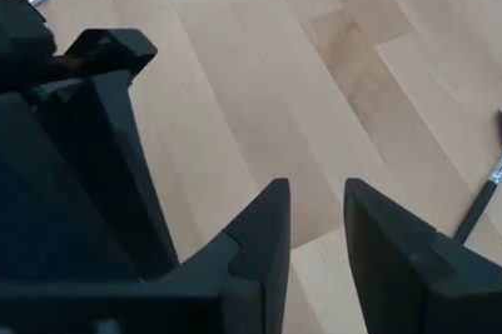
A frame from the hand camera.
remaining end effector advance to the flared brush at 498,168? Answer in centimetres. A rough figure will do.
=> ~17 cm.
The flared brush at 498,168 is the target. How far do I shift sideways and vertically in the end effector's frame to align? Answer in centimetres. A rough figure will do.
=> Right by 15 cm / down by 8 cm.
